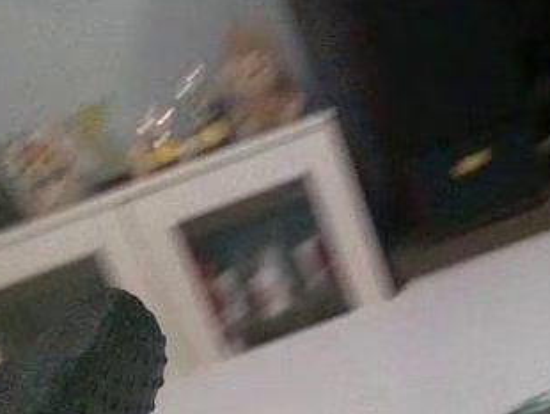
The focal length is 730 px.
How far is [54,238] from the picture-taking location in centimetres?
112.8

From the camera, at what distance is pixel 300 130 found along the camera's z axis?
113.6cm

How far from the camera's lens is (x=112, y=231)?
3.720 feet

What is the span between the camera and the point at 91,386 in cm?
7.8

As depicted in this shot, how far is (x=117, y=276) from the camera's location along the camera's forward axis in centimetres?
114.1

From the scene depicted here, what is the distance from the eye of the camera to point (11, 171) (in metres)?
1.330

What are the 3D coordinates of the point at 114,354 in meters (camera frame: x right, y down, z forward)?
(-0.019, 0.018, 0.087)

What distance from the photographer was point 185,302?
115.2 centimetres

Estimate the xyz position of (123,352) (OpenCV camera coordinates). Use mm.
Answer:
(-19, 18, 89)

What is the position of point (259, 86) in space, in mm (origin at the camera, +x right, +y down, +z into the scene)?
(-26, -219, 1364)

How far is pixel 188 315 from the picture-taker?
1.155 m

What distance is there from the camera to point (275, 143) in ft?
3.722
